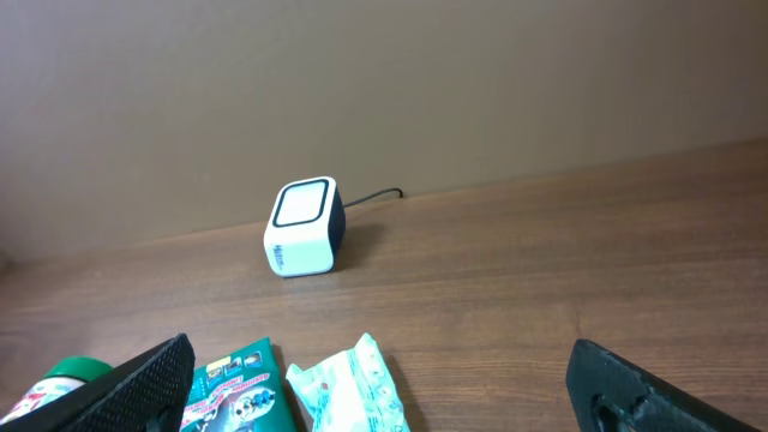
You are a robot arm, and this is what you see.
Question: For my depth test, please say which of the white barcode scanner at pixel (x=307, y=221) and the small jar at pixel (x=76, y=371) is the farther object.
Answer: The white barcode scanner, it's more distant.

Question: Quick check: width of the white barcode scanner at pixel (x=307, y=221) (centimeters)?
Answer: Approximately 10.3 cm.

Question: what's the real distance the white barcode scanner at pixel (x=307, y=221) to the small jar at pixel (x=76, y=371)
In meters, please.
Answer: approx 0.267 m

